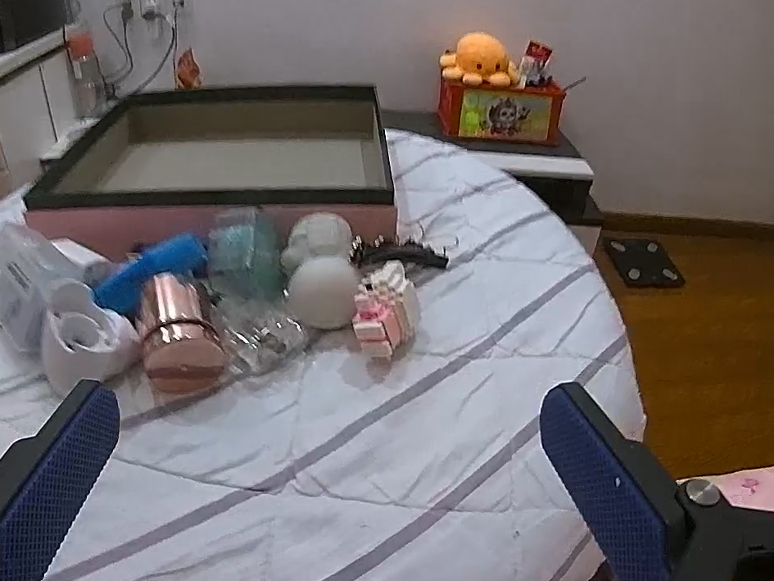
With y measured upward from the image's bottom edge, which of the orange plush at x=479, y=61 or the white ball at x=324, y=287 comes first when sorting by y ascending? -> the white ball
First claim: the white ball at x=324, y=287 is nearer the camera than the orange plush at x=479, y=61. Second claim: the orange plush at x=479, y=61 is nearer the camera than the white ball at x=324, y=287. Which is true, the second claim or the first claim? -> the first claim
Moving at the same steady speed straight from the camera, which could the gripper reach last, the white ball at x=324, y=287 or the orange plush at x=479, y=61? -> the orange plush
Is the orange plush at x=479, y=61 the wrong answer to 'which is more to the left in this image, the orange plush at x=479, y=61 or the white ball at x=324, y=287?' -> yes
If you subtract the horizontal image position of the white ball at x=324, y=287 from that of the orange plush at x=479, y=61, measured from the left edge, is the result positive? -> yes
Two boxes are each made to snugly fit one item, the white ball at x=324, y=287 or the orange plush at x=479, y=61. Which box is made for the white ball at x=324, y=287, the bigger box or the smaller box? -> the smaller box
